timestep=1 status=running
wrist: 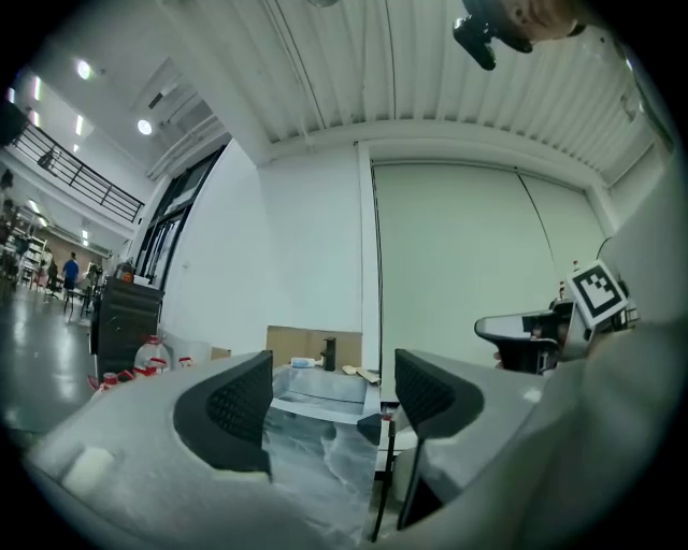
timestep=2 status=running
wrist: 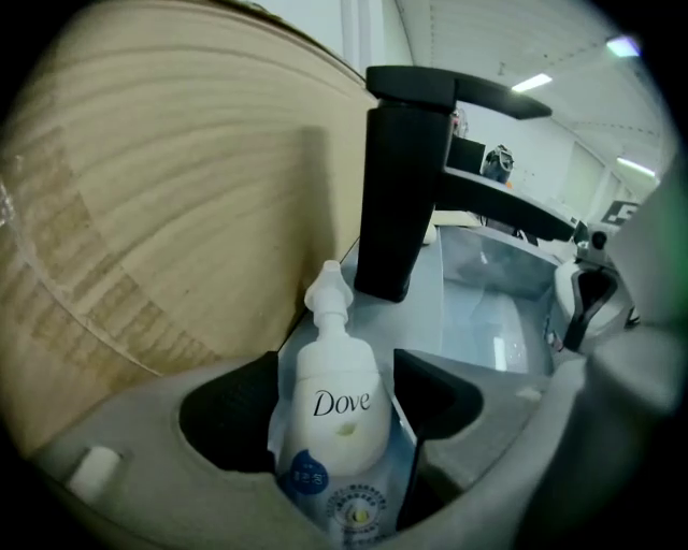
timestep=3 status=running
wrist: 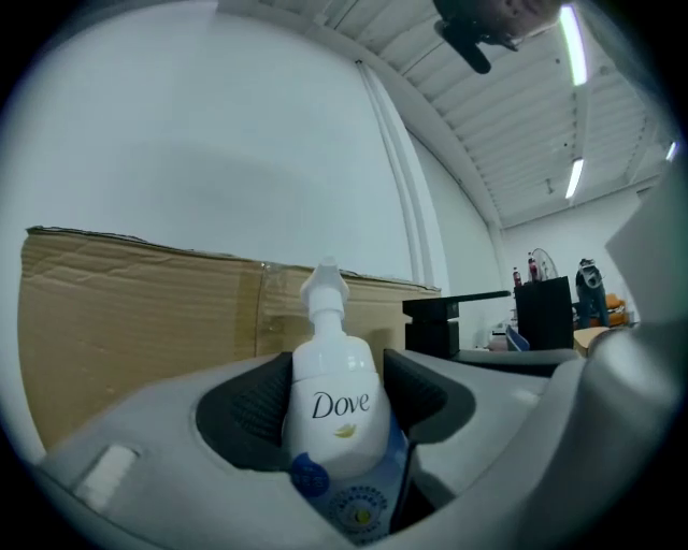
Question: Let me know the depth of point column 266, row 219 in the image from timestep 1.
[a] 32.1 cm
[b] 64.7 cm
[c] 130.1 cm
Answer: [c]

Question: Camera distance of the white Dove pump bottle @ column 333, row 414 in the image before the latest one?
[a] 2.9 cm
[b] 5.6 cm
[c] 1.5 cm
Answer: [b]

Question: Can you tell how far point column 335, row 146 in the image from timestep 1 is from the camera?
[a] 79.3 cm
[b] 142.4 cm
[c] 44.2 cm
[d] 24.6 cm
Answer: [b]

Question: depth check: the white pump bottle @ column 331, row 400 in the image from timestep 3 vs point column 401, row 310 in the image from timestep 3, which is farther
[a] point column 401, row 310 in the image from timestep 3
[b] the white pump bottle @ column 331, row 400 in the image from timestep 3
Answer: [a]

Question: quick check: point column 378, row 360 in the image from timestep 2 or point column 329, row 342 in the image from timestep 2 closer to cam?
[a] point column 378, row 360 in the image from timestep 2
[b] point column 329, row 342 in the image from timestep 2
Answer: [b]

